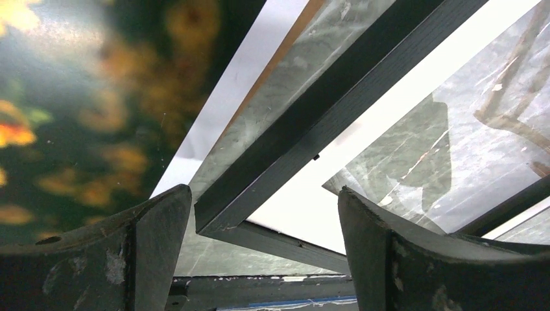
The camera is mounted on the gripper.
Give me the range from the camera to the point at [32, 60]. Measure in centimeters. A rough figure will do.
12 centimeters

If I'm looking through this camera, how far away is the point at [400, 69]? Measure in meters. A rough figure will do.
0.14 meters

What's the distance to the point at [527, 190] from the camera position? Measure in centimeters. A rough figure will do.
33 centimeters

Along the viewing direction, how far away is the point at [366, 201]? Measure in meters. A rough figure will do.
0.12 meters

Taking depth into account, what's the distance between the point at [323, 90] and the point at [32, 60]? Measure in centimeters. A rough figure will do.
13 centimeters

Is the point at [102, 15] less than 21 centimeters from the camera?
yes

